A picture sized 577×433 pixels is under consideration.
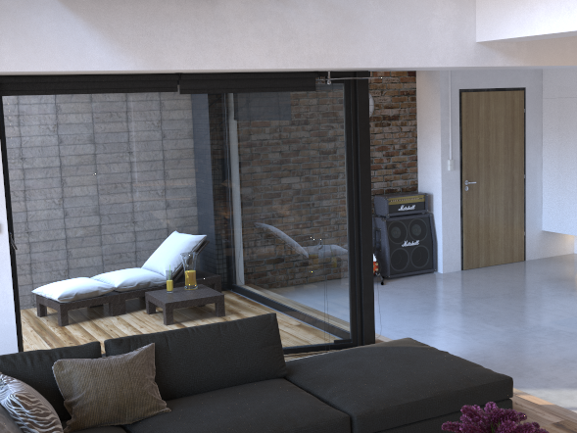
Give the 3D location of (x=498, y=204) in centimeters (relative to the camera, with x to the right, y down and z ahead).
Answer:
(252, -15, 1034)

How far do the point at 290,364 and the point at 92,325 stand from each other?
1869 millimetres

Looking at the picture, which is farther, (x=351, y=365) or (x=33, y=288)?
(x=33, y=288)

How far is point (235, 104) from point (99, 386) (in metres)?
2.66

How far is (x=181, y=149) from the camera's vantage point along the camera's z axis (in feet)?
20.2

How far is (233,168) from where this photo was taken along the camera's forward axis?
624 centimetres

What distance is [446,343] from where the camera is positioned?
722 centimetres

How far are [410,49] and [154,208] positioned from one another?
6.88 ft

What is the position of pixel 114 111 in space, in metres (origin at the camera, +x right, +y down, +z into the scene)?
(-1.20, -0.72, 6.05)

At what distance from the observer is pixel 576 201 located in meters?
10.1

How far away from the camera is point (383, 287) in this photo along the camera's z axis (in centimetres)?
947

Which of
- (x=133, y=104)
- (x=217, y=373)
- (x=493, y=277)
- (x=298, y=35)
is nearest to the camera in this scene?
(x=217, y=373)

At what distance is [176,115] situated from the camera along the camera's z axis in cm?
613

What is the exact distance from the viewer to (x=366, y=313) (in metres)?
6.51

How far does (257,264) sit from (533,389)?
215 cm

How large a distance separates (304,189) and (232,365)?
205 centimetres

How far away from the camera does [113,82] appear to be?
5438 millimetres

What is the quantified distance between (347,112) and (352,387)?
246 centimetres

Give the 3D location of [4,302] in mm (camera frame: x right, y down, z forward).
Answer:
(-1670, 506, 5207)

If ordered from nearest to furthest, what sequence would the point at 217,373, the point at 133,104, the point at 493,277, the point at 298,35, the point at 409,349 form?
the point at 217,373 → the point at 409,349 → the point at 298,35 → the point at 133,104 → the point at 493,277

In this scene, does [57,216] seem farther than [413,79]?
No

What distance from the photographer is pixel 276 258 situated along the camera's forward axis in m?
6.38

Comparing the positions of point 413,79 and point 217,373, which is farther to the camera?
point 413,79
